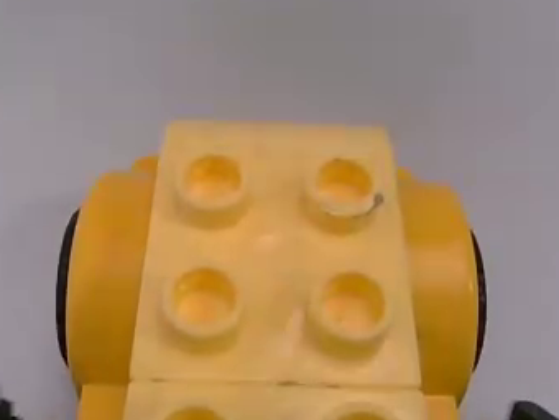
### How far off is the spot at pixel [94, 107] from the spot at pixel [462, 163] (m)?
0.081 m

### What is the depth value of the spot at pixel [94, 107] (m)?
0.141 m

### Measure the spot at pixel [388, 279] to the spot at pixel [520, 274], straight line. I need it in m.
0.059 m

### Depth ordering question: the spot at pixel [503, 45] in front of the spot at pixel [462, 163] relative to the camera? True or false?
false

### Compute the depth of the spot at pixel [520, 274] in camera coordinates. I need it in m.
0.123 m

### How far back from the lens is the spot at pixel [388, 279] (m)?
0.075 m

### What's the camera depth reading for the spot at pixel [173, 58] (m)?
0.151 m

